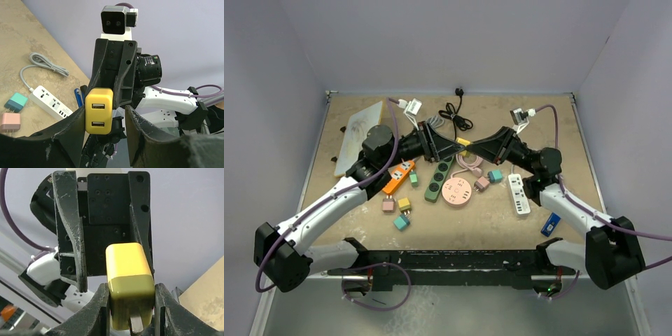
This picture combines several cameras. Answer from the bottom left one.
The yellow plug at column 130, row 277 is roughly 2.5 cm across.
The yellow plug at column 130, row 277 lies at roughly 13.5 cm from the camera.
